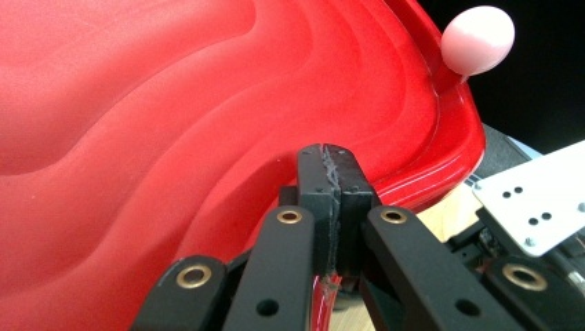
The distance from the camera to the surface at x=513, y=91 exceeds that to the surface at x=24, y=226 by 0.981 meters.
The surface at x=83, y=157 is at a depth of 0.090 meters.
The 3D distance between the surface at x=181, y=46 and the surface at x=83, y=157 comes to 0.053 meters.
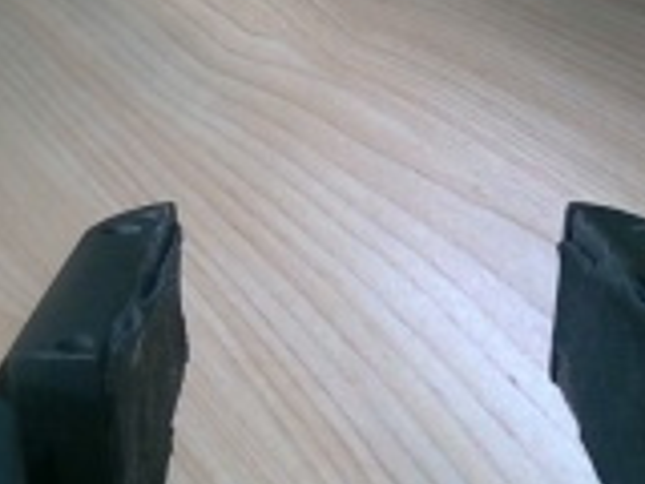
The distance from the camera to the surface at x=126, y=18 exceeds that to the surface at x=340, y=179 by 0.085 meters.
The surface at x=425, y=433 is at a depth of 0.200 meters.
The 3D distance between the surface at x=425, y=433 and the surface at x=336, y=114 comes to 0.107 meters.
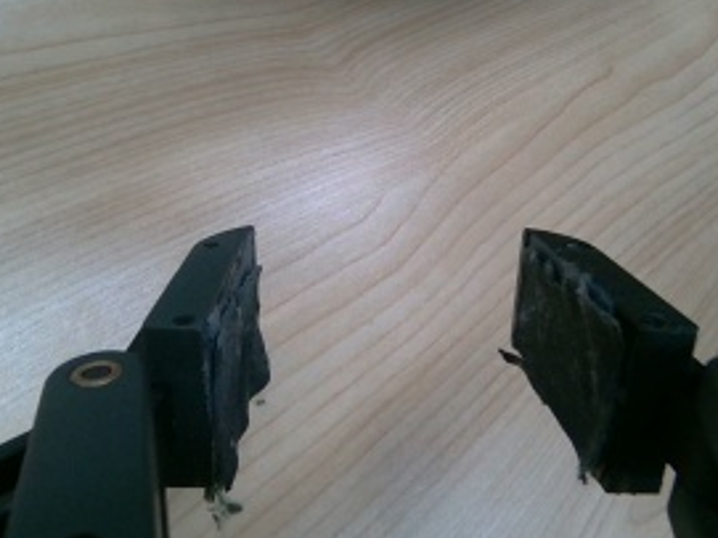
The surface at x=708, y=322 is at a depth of 0.238 meters.
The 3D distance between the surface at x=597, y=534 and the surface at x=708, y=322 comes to 0.108 meters.
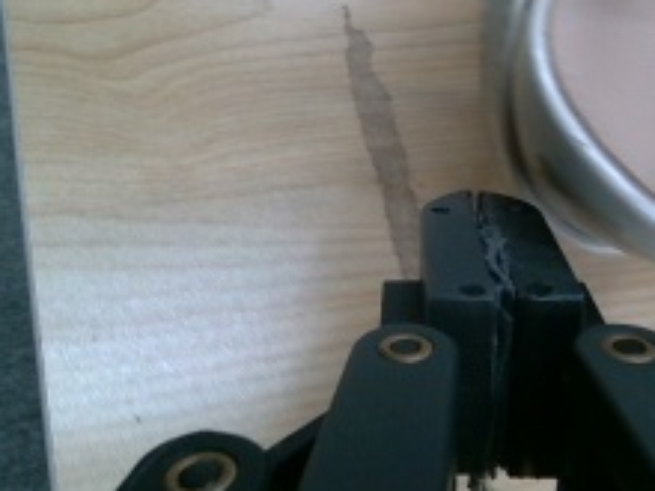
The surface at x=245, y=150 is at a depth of 0.141 meters.
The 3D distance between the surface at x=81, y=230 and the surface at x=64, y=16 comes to 0.049 meters.
